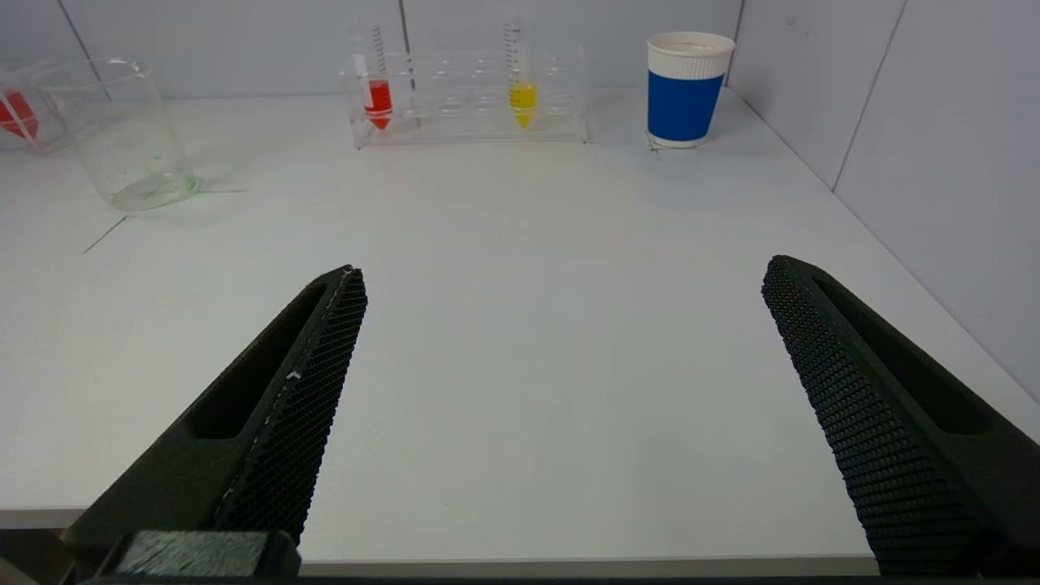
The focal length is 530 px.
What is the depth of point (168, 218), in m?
0.43
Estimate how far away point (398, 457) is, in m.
0.25
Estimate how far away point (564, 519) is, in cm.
22.0
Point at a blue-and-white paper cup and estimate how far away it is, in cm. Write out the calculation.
Pixel: (687, 59)
Edges: (648, 89), (720, 89)
Span in pixels = 720 - 648 = 72 px
Real span ≈ 6.2 cm
Distance from the camera = focal length * real span / span in pixels = 530 * 6.2 / 72 = 45.6 cm
